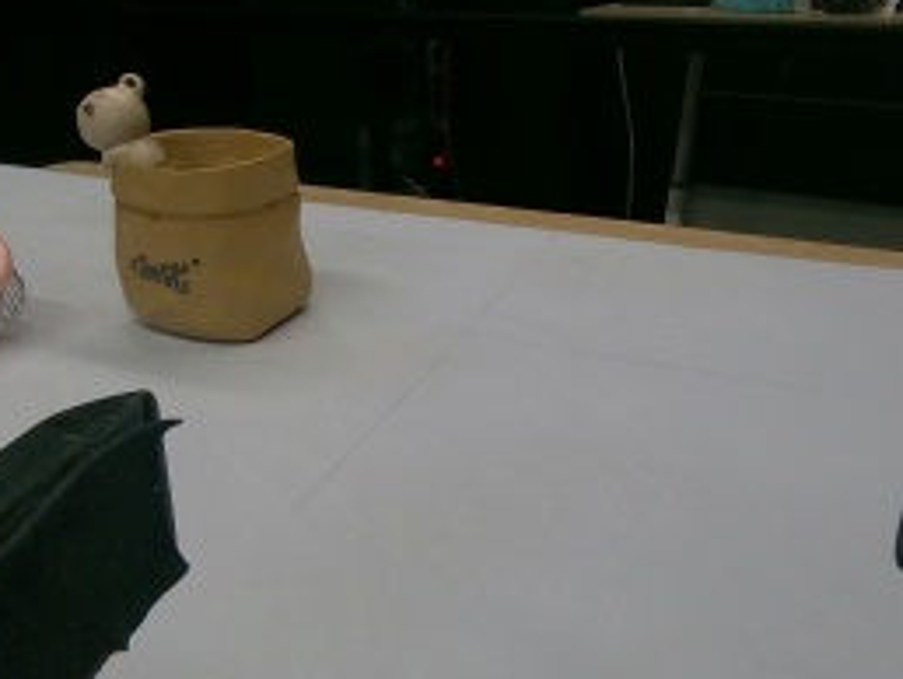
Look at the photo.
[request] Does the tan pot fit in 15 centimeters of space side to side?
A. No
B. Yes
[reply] B. Yes
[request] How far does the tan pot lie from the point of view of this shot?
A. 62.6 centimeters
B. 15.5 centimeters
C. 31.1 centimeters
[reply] C. 31.1 centimeters
